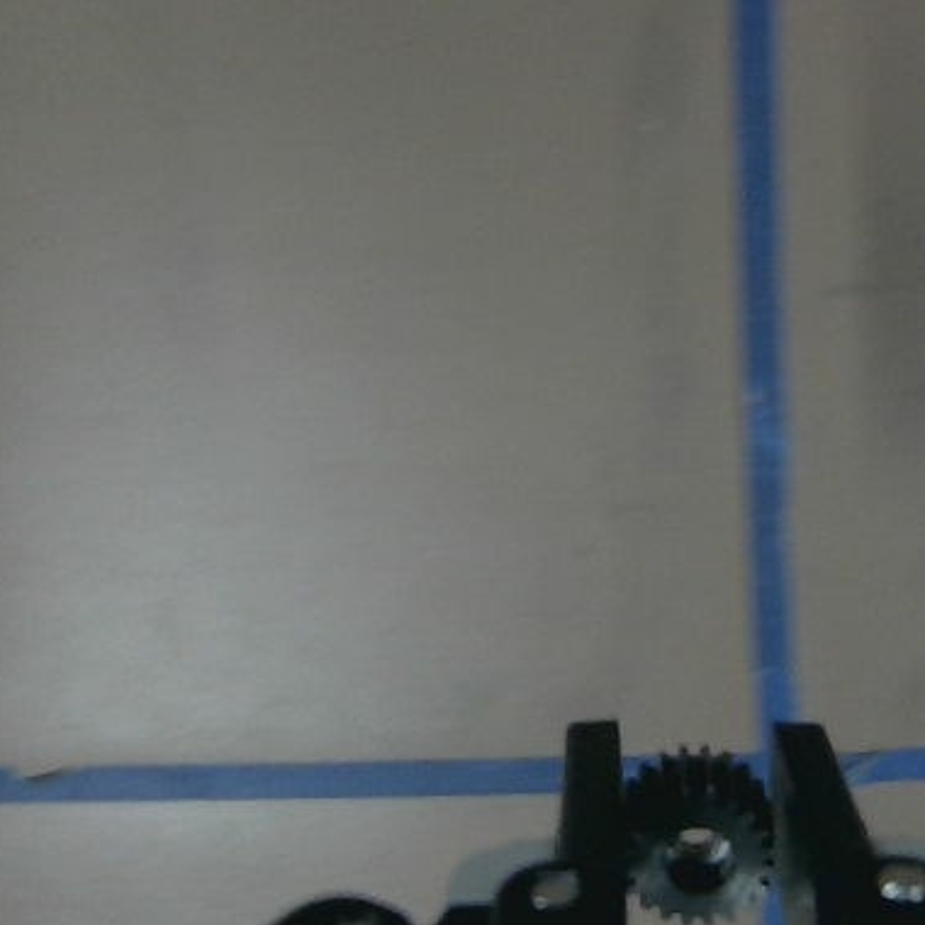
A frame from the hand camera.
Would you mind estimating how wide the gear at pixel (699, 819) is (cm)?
Something like 1.8 cm.
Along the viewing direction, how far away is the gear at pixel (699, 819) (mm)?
131 mm from the camera.
